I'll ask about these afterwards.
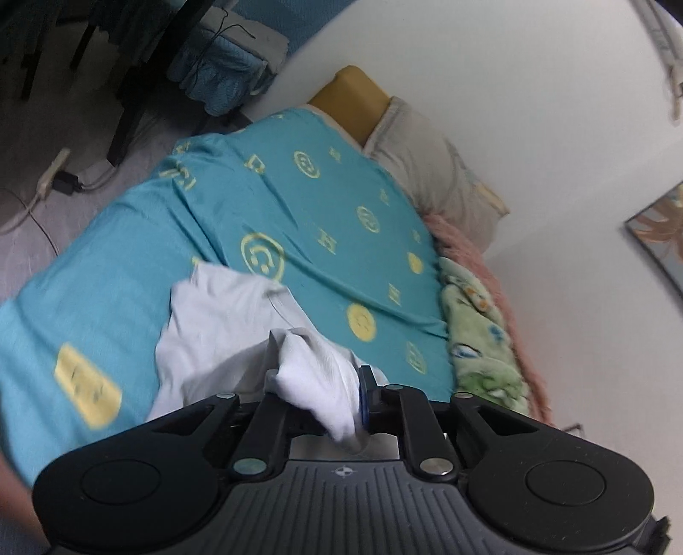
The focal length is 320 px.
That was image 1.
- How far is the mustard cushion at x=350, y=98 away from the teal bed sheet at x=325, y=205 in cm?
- Around 62.0 cm.
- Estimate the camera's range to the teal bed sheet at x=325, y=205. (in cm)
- Roughly 63.9 cm from the viewpoint.
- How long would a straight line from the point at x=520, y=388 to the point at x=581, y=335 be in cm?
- Estimated: 42.5 cm.
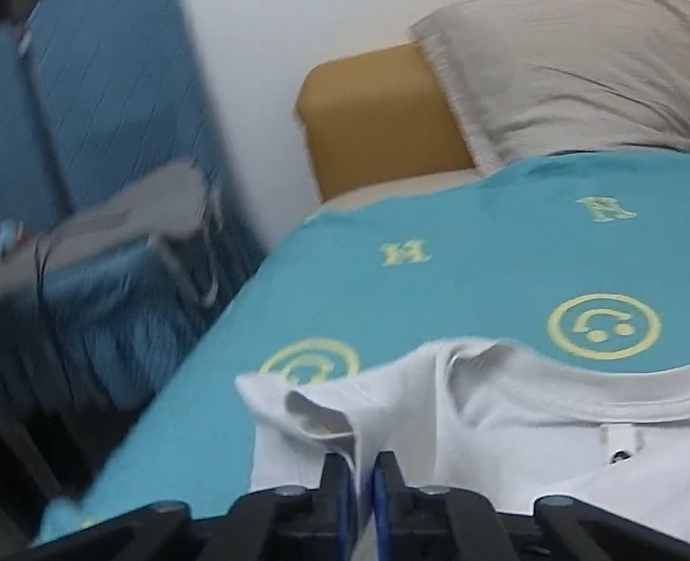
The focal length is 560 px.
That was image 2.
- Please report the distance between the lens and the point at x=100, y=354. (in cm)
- 77.7 cm from the camera.
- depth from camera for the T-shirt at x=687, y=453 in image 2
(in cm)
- It's about 16.6 cm away.
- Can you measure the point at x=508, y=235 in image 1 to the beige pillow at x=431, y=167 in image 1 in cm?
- They're about 62.1 cm apart.
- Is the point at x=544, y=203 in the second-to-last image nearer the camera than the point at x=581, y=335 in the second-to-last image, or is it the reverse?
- The point at x=581, y=335 in the second-to-last image is nearer.
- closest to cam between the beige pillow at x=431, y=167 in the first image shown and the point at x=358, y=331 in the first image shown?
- That would be the point at x=358, y=331 in the first image shown.
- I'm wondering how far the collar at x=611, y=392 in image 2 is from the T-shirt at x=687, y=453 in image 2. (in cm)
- 9.0 cm or so.
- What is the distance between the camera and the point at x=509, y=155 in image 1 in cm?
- About 113.9 cm.
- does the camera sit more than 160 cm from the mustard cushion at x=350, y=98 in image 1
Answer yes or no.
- no
